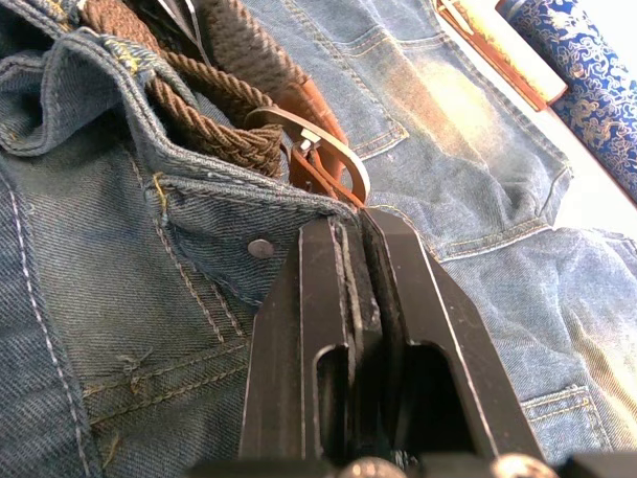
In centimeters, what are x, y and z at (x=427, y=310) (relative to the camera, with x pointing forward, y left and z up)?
(6.3, -1.6, -1.1)

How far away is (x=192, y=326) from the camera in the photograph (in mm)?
106

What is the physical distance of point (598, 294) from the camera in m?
0.301

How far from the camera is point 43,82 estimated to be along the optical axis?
0.096 metres

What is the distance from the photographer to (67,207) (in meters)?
0.110

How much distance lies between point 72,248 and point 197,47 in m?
0.074

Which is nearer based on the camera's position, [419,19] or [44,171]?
[44,171]

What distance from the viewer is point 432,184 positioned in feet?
0.850

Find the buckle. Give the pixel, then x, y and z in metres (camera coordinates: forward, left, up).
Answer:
(314, 138), at (0.112, 0.001, 0.027)

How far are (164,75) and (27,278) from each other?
57 millimetres

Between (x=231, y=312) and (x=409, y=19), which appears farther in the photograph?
(x=409, y=19)

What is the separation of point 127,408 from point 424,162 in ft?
0.751

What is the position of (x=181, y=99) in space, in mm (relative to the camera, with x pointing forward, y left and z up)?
(99, 33, 33)

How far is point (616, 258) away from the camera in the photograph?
1.136ft

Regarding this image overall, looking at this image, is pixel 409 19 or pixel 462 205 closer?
pixel 462 205

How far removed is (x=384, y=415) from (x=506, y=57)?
0.553m

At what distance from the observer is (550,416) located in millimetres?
201

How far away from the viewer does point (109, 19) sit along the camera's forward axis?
0.347 ft
